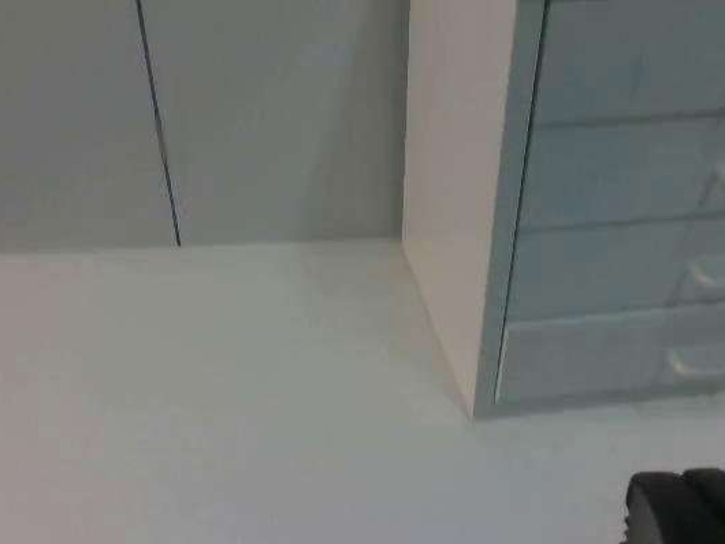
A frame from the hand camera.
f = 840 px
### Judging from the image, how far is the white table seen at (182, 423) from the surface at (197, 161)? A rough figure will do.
27 cm.

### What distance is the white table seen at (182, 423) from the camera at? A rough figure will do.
63 cm.

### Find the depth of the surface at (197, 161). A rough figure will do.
79 cm.

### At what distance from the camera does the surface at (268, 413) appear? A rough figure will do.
64 cm.

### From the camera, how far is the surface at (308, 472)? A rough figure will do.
59 cm.

